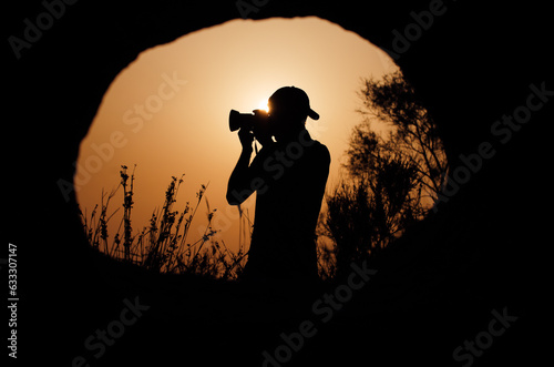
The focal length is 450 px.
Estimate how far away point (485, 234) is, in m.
1.490
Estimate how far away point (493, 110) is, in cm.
150.2
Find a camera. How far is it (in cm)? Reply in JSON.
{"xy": [247, 120], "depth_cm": 225.1}
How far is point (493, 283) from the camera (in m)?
1.425
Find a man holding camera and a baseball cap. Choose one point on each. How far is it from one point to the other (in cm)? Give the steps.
Man holding camera: at (280, 186), depth ≈ 197.7 cm
Baseball cap: at (294, 101), depth ≈ 209.6 cm
Gap in the image plane ≈ 40.5 cm
Depth gap = 209.6 - 197.7 = 11.9 cm
Total distance = sqrt(gap in the image plane^2 + depth gap^2) = sqrt(40.5^2 + 11.9^2) = 42.2 cm
